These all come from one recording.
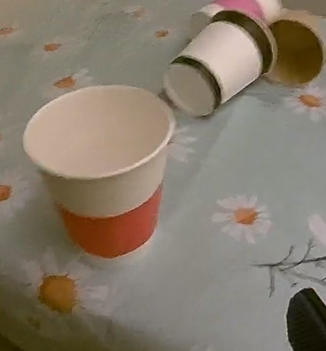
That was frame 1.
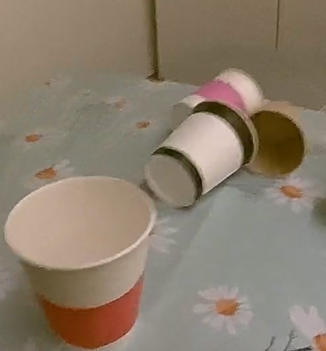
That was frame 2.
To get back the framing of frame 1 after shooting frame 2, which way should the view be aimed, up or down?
Down
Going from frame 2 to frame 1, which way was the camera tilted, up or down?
Down
